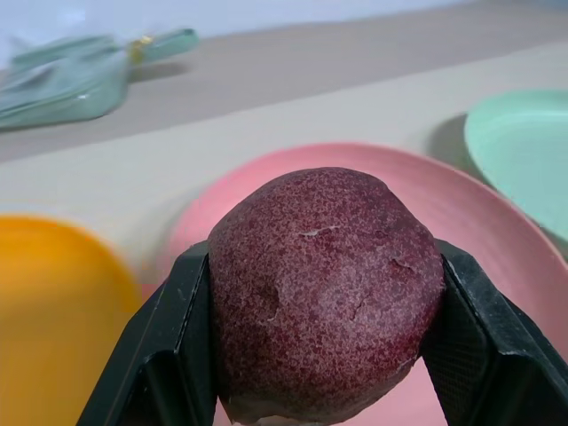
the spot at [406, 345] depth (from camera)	66 mm
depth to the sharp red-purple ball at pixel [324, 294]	65 mm
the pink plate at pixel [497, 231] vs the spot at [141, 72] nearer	The pink plate at pixel [497, 231]
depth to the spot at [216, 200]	211 mm
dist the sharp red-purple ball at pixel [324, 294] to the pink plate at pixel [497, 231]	174 mm
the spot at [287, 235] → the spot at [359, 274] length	16 mm
